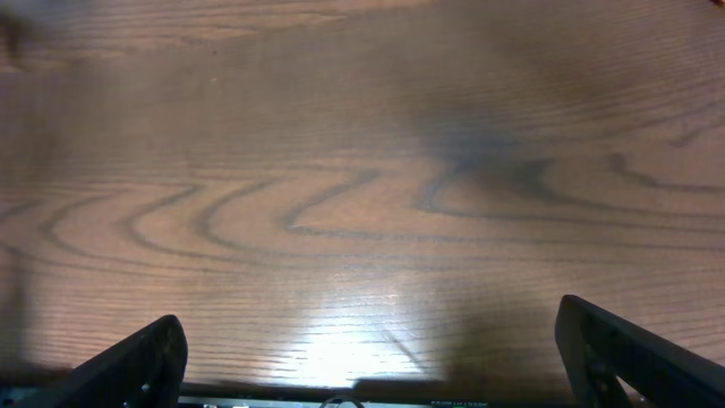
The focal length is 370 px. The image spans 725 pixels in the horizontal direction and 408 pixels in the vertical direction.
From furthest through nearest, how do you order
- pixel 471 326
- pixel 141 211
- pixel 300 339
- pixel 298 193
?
pixel 141 211 > pixel 298 193 > pixel 300 339 > pixel 471 326

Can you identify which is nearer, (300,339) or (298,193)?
(300,339)

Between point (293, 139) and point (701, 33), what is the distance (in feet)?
1.267

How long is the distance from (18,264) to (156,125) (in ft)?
0.770

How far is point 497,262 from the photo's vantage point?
1.061ft

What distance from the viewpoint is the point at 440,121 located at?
358 mm

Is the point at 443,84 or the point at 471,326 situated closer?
the point at 471,326

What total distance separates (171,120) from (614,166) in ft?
1.501

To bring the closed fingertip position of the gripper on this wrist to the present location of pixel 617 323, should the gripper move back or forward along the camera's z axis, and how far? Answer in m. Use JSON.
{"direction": "back", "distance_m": 0.022}

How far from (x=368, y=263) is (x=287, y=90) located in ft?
0.679

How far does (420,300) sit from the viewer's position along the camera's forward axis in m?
0.331

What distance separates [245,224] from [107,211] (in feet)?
0.583

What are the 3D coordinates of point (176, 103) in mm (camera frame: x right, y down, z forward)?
(-214, -115, 428)

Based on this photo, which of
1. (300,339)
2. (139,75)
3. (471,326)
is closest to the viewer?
(471,326)

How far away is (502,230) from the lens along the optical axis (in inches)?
12.88

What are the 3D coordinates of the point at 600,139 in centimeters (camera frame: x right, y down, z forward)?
(21.5, -5.5, 32.4)

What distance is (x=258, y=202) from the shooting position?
0.383 meters

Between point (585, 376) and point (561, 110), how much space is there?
0.312m

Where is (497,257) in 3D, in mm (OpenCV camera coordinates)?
(122, 49, 324)

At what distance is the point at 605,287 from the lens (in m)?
0.302

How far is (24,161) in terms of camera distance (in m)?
0.460

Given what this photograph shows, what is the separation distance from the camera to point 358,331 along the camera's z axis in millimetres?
337

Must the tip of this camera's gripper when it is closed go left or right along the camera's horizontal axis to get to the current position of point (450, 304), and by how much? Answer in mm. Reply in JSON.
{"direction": "right", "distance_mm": 81}

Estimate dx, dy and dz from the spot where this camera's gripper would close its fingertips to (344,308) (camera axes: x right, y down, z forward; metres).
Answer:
(-0.013, 0.065, 0.249)

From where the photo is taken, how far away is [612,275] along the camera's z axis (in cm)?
30.2

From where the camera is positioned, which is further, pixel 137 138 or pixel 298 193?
pixel 137 138

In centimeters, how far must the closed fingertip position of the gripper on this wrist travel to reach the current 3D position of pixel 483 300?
25.5
